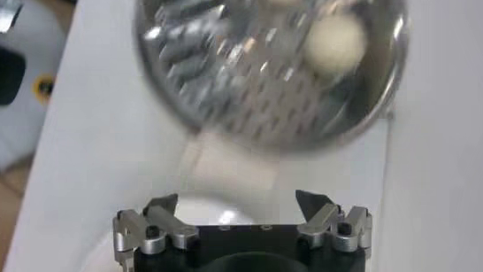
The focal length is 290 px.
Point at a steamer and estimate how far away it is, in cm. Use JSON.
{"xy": [206, 78], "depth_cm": 32.6}
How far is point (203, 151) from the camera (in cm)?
27.1
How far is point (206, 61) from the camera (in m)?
0.33
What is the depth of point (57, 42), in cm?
91.5
